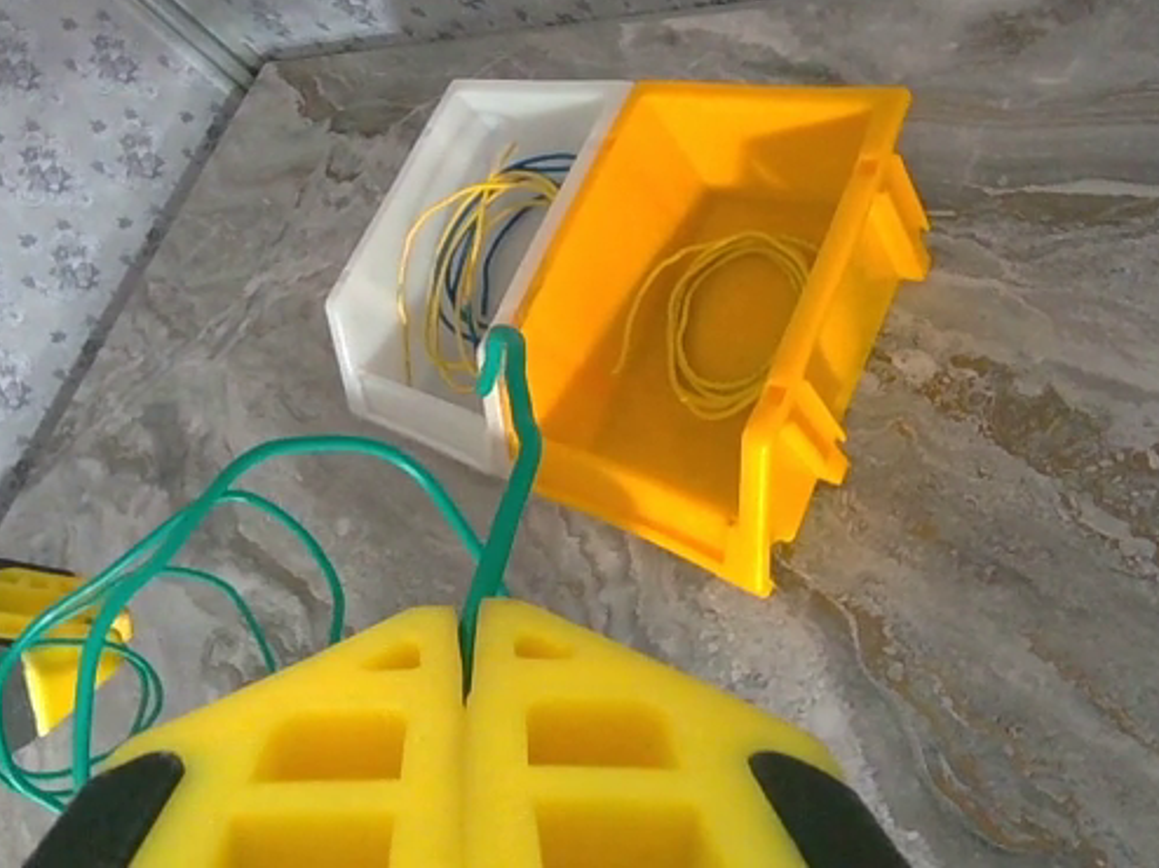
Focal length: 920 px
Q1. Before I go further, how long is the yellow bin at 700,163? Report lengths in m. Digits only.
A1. 0.185

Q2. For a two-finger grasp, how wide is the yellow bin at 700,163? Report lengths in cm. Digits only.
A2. 13.0

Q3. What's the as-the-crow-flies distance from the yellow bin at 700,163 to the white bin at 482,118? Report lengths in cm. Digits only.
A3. 12.6

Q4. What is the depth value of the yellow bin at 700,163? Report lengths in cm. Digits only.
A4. 42.4

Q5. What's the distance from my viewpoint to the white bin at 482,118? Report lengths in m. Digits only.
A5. 0.493

